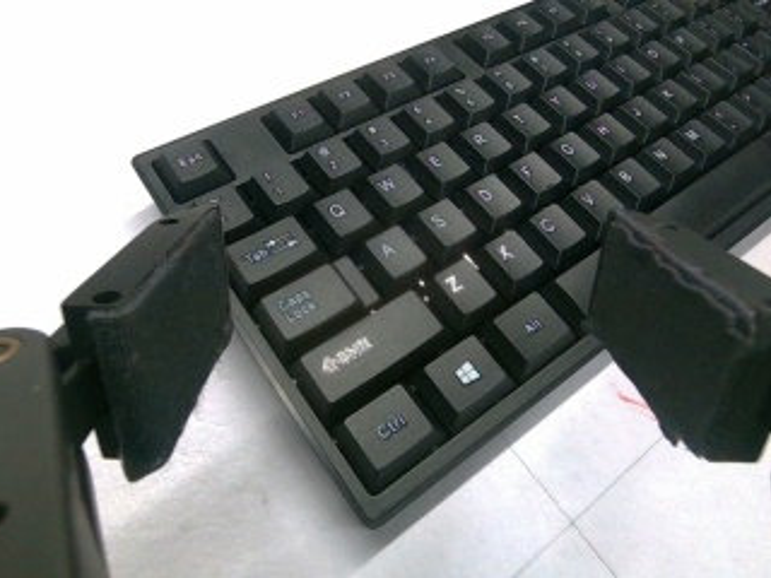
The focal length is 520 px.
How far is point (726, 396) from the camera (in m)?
0.075
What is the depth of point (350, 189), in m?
0.162
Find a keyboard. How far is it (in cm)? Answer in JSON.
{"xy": [415, 186], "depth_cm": 15.8}
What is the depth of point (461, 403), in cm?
12.7
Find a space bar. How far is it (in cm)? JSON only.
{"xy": [731, 186], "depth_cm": 17.6}
